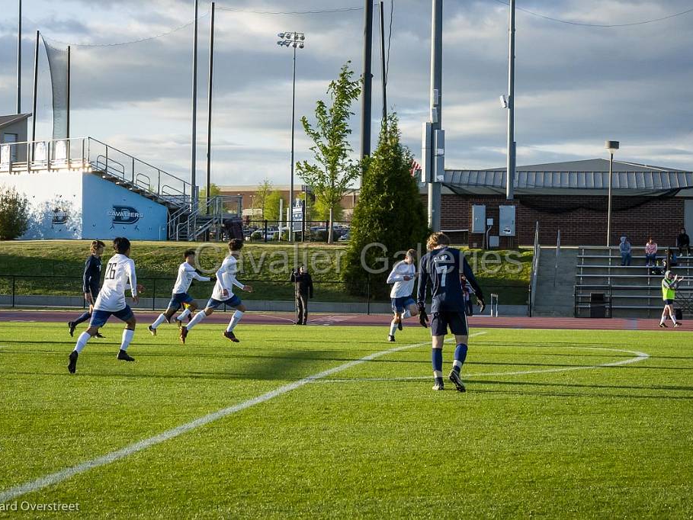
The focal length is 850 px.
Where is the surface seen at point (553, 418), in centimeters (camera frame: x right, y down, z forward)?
(191, 146, 784)

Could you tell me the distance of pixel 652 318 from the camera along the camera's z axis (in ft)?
102

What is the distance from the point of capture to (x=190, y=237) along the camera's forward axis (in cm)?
4810

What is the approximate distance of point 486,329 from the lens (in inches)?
883

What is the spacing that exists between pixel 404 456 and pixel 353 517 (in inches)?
58.6

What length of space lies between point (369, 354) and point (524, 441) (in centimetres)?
702

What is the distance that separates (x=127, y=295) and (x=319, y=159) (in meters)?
15.2

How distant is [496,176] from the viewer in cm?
4673

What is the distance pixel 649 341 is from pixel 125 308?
35.6 feet

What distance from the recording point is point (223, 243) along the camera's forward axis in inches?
1647

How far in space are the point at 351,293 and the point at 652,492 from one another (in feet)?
91.4

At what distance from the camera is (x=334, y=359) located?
1272 cm

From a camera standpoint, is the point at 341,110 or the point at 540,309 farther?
the point at 341,110

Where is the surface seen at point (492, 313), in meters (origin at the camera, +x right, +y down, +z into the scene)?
(5.24, 1.93, 30.50)

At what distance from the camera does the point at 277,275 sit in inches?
1446

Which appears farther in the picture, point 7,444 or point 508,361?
point 508,361

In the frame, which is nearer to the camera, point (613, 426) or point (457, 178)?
point (613, 426)

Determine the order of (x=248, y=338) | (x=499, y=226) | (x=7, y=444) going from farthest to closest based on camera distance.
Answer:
(x=499, y=226) > (x=248, y=338) > (x=7, y=444)

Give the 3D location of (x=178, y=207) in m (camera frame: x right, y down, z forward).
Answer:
(-9.90, -3.11, 50.09)

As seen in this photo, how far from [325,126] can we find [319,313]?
594 inches

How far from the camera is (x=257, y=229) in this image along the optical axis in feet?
213

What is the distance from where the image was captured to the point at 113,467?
5.89m

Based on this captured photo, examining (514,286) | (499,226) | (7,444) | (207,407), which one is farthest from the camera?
(499,226)
